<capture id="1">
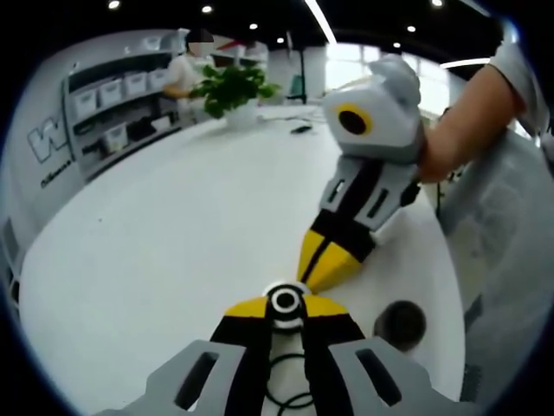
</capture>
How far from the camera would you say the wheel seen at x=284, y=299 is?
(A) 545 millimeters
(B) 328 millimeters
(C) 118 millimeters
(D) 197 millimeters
C

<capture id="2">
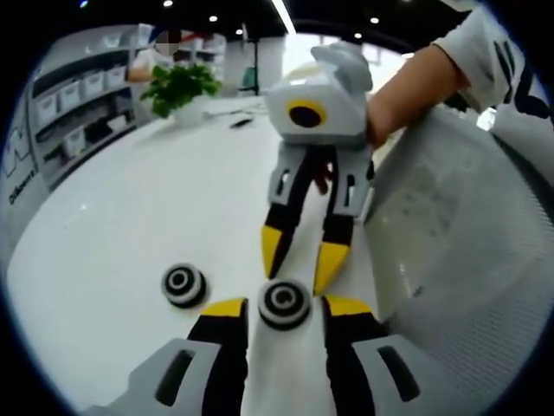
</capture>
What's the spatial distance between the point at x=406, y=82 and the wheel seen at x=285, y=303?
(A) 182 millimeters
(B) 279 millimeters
B

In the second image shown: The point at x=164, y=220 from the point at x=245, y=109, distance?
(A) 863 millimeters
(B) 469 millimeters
A

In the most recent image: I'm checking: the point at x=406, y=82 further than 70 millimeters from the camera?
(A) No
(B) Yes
B

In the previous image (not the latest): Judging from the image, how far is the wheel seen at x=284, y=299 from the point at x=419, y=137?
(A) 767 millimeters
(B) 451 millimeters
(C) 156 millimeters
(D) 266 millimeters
C

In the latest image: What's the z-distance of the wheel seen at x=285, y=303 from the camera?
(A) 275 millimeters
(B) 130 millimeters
B

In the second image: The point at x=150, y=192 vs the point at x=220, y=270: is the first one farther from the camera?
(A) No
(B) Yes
B

